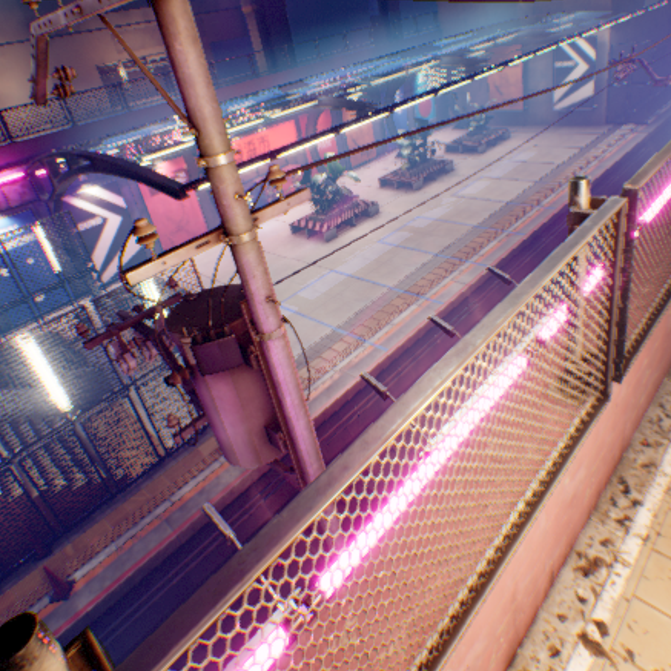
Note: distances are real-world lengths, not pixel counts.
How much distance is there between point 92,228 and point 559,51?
96.3 ft

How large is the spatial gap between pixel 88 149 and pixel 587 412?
54.5 feet

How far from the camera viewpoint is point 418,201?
83.0 ft

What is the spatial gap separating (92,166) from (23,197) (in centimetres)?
894

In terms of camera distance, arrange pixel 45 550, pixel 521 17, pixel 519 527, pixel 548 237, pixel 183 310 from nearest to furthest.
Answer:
1. pixel 519 527
2. pixel 183 310
3. pixel 45 550
4. pixel 548 237
5. pixel 521 17

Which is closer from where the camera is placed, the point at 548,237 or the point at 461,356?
the point at 461,356

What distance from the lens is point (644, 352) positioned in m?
3.38

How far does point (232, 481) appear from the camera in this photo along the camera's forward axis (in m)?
12.5

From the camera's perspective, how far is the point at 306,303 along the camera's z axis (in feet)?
61.5

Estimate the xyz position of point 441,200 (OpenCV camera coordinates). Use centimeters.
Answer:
(557, -717, 2484)

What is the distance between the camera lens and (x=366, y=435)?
1259mm

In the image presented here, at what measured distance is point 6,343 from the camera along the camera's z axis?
9.91 meters

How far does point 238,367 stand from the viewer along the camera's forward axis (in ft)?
14.4

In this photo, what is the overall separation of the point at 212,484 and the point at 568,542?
10591 millimetres

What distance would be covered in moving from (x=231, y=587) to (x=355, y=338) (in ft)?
50.1

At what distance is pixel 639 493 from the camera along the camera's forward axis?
3.44 meters

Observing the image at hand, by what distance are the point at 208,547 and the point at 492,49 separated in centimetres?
3448

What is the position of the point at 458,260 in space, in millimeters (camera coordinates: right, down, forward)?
(4931, -3099, 19245)

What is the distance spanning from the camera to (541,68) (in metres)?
31.0

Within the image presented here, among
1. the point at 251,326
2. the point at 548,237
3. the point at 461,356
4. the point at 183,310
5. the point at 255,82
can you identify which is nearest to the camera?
the point at 461,356

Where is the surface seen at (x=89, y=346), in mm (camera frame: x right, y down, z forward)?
(-3069, 87, 6332)

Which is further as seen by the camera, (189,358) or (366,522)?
(366,522)
